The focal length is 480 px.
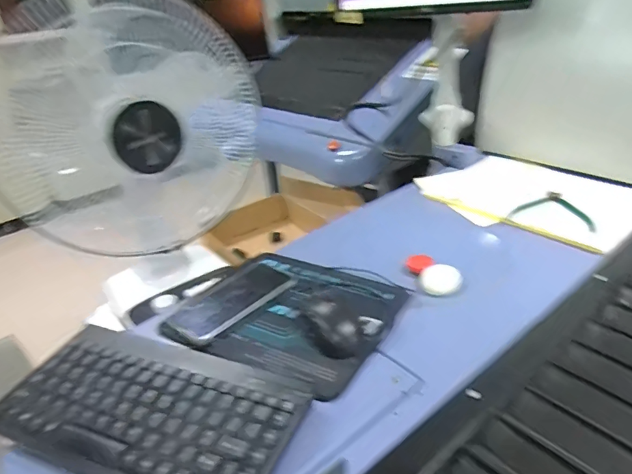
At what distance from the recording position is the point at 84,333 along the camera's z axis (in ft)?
1.799

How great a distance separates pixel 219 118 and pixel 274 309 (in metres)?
0.476

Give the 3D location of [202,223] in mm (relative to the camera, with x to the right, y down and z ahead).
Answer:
(-242, -28, 1021)

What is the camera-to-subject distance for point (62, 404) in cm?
46.5

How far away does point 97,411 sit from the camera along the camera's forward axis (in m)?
0.452

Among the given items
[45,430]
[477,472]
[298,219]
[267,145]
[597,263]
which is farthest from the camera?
[267,145]

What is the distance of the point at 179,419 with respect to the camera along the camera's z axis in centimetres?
42.9

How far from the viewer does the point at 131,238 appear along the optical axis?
96.5cm

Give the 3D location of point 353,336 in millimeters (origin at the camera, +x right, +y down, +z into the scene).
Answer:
(42, 111, 530)

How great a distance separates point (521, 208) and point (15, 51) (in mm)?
2282

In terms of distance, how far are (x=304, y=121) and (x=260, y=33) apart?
75.8cm

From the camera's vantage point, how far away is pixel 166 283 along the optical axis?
1146mm

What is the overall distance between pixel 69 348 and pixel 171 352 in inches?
4.73

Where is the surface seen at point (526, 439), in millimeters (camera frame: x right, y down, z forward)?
(184, 176, 409)

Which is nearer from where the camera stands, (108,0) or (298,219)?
(108,0)

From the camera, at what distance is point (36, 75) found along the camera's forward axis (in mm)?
2285

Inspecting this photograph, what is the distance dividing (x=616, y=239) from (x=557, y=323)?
0.229 metres

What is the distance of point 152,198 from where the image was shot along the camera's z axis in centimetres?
92.7

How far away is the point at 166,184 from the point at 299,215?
543 mm

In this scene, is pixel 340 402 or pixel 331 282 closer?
pixel 340 402

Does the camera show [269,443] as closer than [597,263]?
Yes

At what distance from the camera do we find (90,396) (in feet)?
1.532

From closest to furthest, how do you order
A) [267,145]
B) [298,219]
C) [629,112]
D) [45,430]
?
[45,430], [629,112], [298,219], [267,145]
